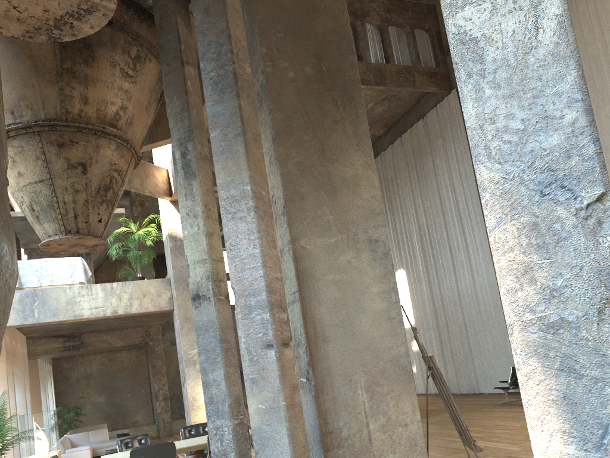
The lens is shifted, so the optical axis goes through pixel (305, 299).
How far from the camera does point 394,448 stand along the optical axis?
16.4 feet

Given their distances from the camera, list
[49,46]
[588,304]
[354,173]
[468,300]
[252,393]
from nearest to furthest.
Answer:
[588,304] < [252,393] < [354,173] < [49,46] < [468,300]

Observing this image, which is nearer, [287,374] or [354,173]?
[287,374]

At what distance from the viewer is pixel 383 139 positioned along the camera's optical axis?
18.8 metres

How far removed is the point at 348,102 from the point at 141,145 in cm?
335

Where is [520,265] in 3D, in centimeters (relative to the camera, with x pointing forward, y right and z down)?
(146, 60, -10)

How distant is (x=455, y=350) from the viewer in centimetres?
1597

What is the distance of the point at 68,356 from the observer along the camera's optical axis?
2537 cm

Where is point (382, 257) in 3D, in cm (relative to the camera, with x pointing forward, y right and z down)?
(533, 78, -43)

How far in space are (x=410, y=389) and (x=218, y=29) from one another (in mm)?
3681

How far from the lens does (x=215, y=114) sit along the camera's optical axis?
428 cm

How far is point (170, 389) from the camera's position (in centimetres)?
2710

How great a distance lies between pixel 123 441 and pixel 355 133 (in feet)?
21.5

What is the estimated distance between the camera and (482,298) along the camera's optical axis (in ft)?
48.0

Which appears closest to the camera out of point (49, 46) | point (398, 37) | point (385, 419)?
point (385, 419)

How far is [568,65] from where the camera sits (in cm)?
144

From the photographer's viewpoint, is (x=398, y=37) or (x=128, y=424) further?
(x=128, y=424)

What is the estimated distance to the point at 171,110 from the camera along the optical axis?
6111mm

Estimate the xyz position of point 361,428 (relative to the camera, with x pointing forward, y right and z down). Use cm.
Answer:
(492, 53, 121)

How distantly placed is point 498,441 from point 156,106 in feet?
23.7

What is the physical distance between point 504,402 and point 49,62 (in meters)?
11.5

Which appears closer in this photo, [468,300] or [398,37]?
[468,300]

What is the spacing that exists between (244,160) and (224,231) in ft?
1.90
